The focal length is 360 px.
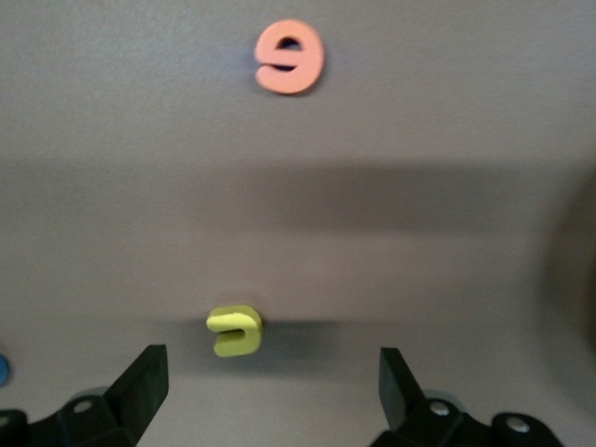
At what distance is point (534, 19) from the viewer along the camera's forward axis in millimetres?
136

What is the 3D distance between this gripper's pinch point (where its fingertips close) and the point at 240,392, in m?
0.044

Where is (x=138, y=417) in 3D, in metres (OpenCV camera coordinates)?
(-0.056, 0.066, 0.122)

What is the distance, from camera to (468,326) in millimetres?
174

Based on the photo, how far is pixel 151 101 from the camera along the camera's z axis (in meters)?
0.150

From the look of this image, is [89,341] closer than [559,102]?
No

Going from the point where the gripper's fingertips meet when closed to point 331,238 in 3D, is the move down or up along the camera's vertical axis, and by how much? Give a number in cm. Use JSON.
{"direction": "up", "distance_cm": 5.3}

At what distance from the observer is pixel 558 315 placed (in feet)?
0.554

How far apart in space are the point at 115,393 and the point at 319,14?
0.501ft

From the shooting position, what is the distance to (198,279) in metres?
0.172

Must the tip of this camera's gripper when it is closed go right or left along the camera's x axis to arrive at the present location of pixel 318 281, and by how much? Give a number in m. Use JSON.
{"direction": "right", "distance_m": 0.019}

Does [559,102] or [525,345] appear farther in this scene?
[525,345]

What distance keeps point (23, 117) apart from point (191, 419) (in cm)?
16.9

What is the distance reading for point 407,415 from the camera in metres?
0.111

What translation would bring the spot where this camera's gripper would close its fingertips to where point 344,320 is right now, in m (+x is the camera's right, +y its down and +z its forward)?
(0.032, -0.013, 0.012)

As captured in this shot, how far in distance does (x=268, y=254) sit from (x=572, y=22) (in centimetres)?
15.2

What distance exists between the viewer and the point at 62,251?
0.170 metres

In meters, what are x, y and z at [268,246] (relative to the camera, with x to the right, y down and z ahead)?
(-0.015, 0.010, 0.166)

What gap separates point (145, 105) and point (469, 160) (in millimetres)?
139

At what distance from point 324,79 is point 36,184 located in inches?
5.36

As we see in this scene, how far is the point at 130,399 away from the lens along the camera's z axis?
0.384 feet

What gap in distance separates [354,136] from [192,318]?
11.6 cm

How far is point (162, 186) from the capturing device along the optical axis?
160 mm

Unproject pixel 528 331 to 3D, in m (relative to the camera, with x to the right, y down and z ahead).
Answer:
(0.110, 0.051, 0.172)
